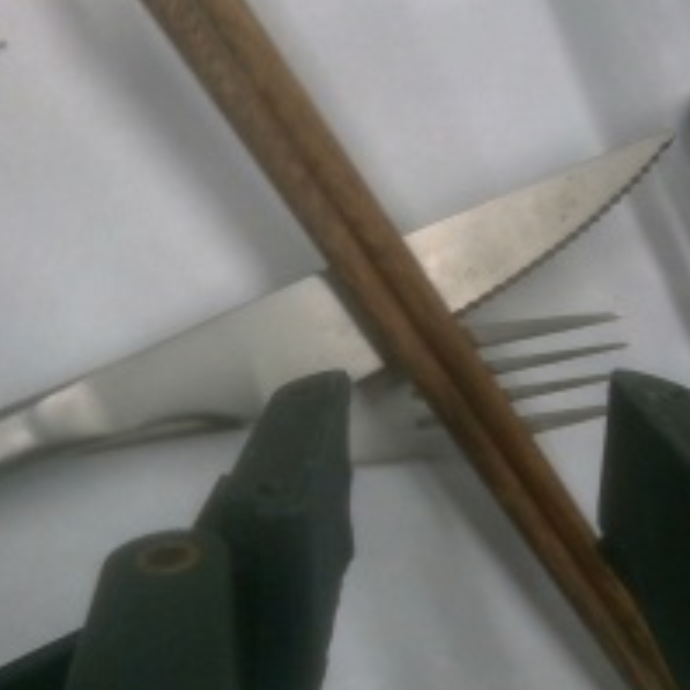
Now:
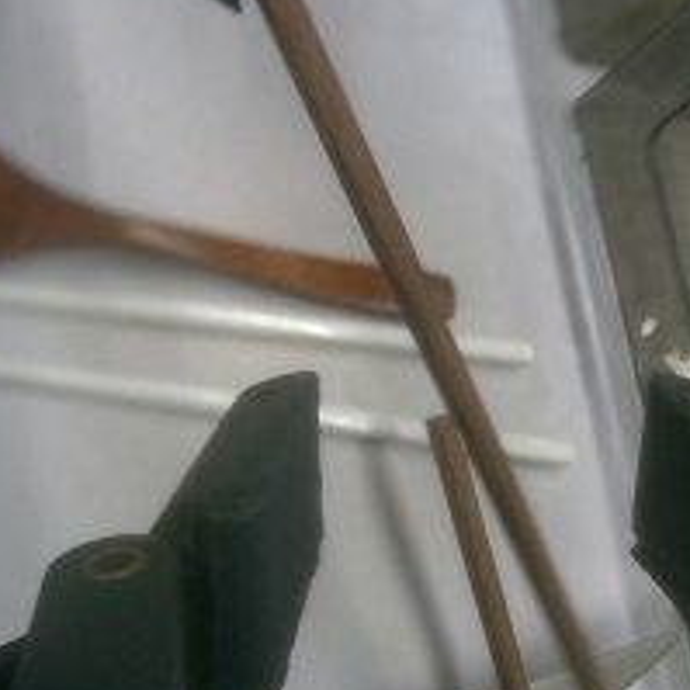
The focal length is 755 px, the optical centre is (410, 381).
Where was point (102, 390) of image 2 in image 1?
out of view
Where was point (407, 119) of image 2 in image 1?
out of view
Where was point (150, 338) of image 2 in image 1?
out of view
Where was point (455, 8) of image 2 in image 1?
out of view
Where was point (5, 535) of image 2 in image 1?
out of view
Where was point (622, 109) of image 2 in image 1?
out of view
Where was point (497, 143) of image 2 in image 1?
out of view
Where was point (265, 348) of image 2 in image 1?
out of view
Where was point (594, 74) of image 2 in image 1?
out of view
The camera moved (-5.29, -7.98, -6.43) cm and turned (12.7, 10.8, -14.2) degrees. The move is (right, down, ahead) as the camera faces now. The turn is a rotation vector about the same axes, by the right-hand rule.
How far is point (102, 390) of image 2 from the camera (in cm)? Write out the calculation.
Match in image 1: out of view, so can't triangulate
Estimated depth ≈ 18.4 cm
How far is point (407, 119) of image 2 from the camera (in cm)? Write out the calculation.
Match in image 1: out of view, so can't triangulate
Estimated depth ≈ 24.8 cm
